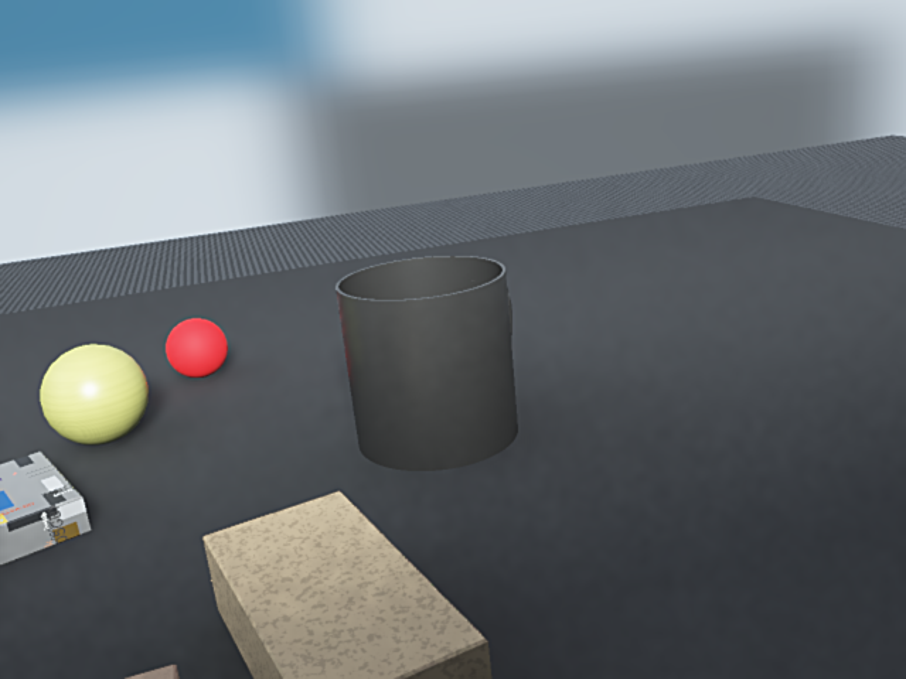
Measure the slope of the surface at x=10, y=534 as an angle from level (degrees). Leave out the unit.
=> 90
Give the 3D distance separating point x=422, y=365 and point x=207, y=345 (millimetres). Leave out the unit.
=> 220
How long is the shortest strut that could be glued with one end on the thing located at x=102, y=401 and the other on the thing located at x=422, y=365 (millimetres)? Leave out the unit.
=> 125
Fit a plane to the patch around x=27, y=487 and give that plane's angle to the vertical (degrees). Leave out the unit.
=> 90
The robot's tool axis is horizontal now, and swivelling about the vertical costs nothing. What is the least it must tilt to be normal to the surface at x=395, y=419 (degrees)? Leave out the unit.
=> 0
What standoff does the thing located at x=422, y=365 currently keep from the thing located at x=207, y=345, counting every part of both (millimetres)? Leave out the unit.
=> 146
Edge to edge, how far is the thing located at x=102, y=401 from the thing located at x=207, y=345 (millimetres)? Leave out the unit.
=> 54
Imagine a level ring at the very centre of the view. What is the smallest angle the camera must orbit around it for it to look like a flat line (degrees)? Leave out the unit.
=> 18
